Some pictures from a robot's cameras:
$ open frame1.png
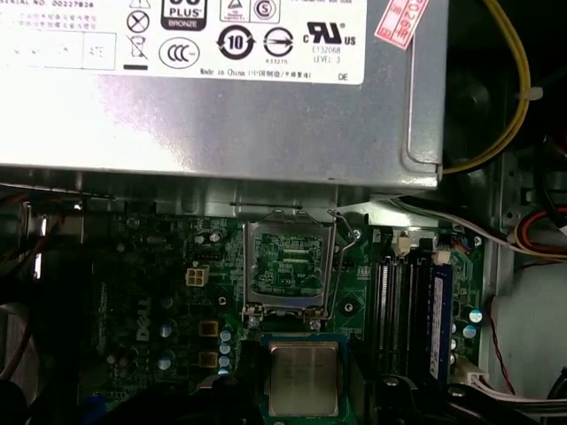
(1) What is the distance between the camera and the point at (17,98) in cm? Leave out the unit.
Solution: 6.7
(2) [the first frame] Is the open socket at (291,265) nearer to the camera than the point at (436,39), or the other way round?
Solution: point at (436,39)
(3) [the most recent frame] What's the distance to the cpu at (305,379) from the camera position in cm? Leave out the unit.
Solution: 14.9
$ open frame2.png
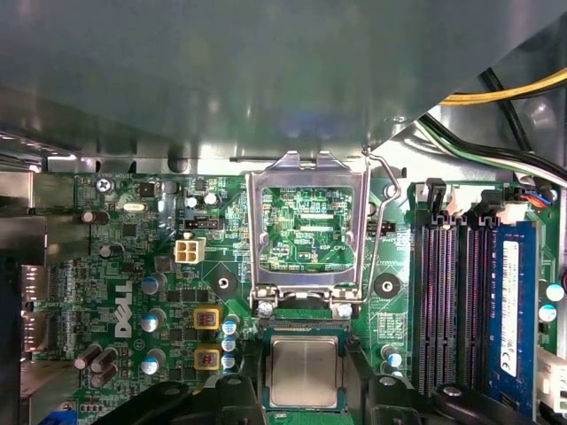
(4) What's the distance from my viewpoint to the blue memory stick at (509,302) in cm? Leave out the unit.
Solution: 14.1
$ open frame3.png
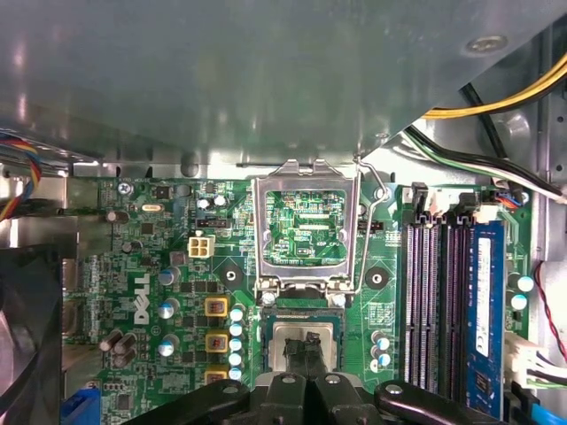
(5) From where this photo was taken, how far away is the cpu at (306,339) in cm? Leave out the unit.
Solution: 17.4
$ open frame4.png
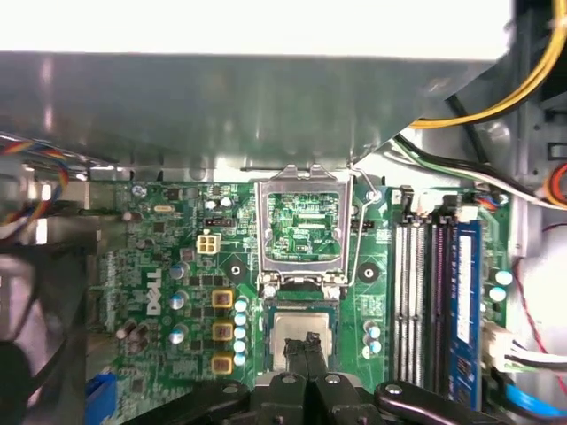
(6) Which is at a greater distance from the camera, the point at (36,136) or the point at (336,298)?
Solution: point at (336,298)
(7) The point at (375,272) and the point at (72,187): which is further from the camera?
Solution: point at (375,272)
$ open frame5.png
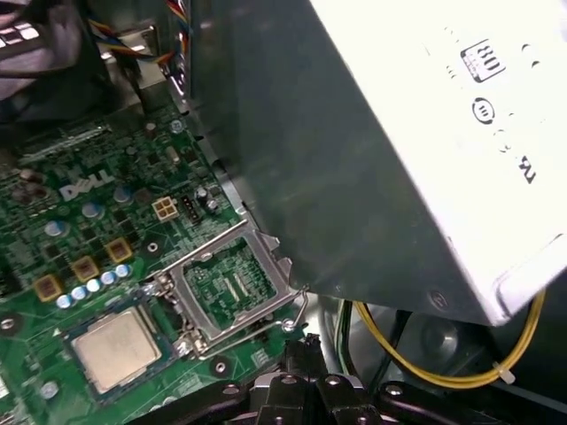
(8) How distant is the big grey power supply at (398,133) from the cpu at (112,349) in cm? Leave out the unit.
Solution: 17.2
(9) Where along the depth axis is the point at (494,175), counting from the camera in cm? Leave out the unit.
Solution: 7.9
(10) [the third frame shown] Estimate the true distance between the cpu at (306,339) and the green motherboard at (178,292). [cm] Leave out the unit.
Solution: 7.0
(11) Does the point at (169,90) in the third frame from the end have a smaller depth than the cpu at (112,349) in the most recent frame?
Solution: yes
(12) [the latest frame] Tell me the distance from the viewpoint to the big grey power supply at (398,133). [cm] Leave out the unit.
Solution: 7.4
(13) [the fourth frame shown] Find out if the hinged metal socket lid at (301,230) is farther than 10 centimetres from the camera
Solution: yes
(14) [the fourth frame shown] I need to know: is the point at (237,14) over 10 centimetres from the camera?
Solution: no
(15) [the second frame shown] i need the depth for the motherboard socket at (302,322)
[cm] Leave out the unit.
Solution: 15.7
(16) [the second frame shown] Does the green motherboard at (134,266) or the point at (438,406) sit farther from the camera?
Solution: green motherboard at (134,266)
